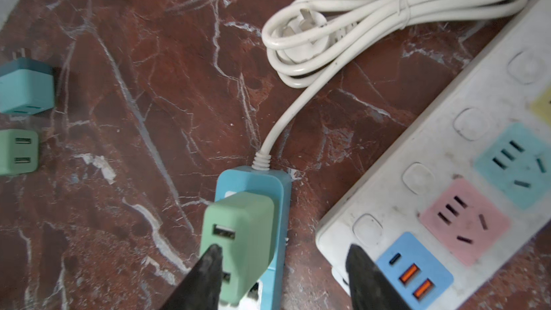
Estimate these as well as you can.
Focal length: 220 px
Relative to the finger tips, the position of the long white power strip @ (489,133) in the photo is higher.
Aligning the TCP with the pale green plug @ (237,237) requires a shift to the left.
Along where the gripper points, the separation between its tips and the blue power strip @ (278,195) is 5.3 cm.
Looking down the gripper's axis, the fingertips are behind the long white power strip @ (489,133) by 5.1 cm.
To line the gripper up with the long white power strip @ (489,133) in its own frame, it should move 12.1 cm right and 2.6 cm up.
